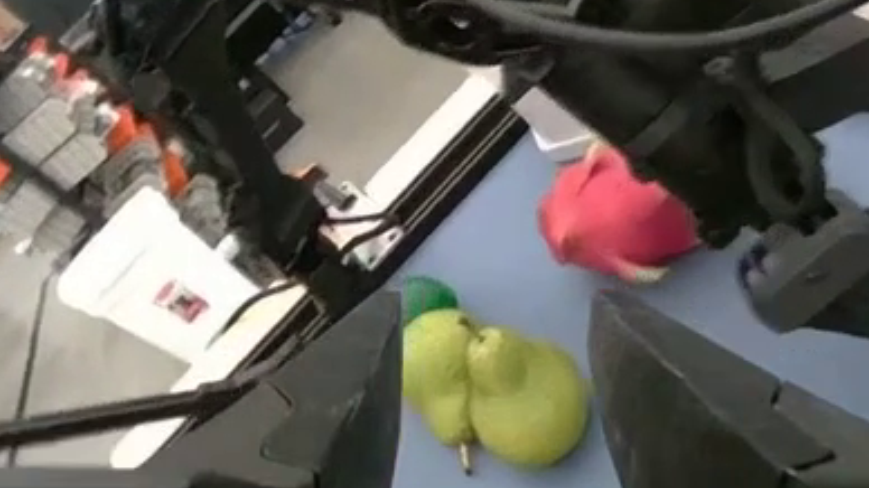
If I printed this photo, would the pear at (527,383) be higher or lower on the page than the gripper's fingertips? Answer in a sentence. The pear at (527,383) is lower in the photo.
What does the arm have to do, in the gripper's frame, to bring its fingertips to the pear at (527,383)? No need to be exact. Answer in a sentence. Move 5 cm to the right, 21 cm down and 28 cm forward.
